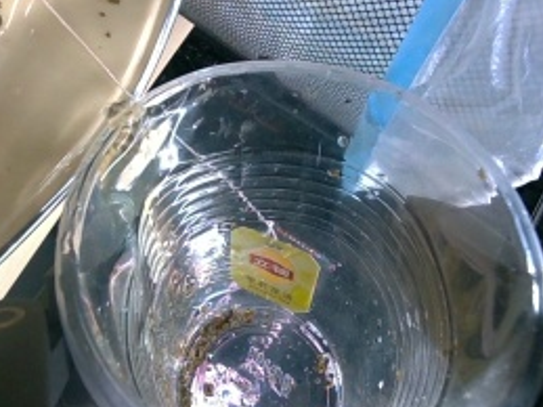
**Question:** Does the spot at 317,13 sit beyond the 530 mm mark from the camera?
**Answer:** No.

**Question:** Does the spot at 372,7 sit beyond the 110 mm mark from the camera?
**Answer:** Yes.

**Question:** Does the spot at 382,5 sit beyond the 100 mm mark from the camera?
**Answer:** Yes.

**Question:** Does the spot at 342,32 sit beyond the 600 mm mark from the camera?
**Answer:** No.

**Question:** Does the spot at 315,22 sit beyond the 500 mm mark from the camera?
**Answer:** No.

